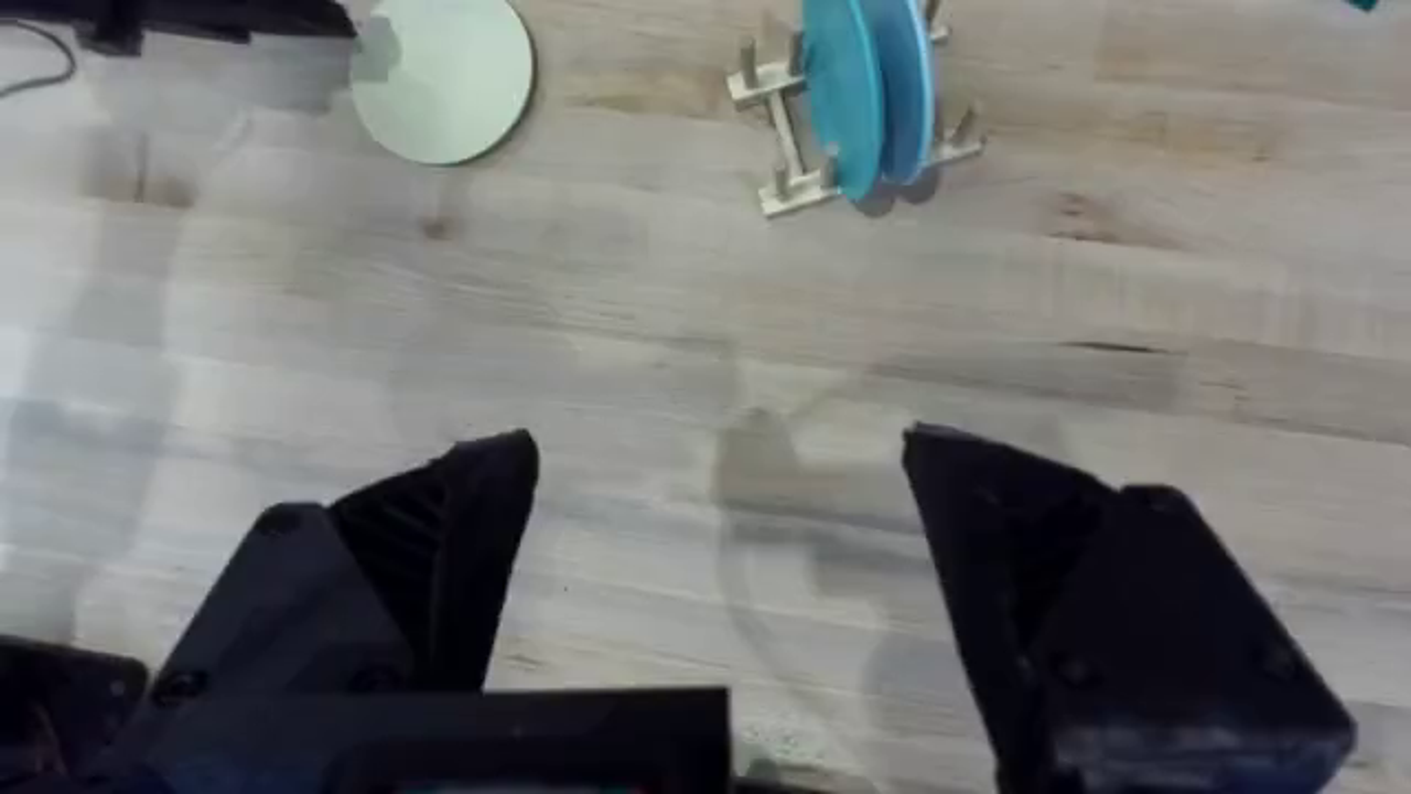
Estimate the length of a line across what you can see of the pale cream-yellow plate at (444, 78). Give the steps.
True size ≈ 11.6 cm
Opposite edges: (351, 83), (534, 83)
Size in the image = 534 − 351 = 183 px
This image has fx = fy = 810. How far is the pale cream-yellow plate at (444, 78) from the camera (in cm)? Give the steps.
Distance from the camera = focal length × true size / size in the image = 810 × 11.6 / 183 = 51.3 cm
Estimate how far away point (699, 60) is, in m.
0.481
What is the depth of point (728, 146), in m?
0.478
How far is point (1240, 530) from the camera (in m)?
0.447
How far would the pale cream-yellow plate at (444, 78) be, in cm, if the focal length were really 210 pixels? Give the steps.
Distance from the camera = focal length × true size / size in the image = 210 × 11.6 / 183 = 13.3 cm
